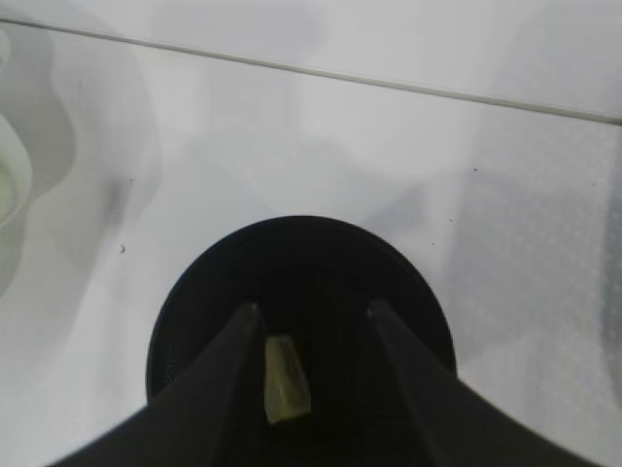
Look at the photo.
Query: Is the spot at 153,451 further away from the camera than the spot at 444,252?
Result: No
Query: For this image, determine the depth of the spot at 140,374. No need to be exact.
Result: Maybe 0.23 m.
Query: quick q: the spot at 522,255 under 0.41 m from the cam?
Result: Yes
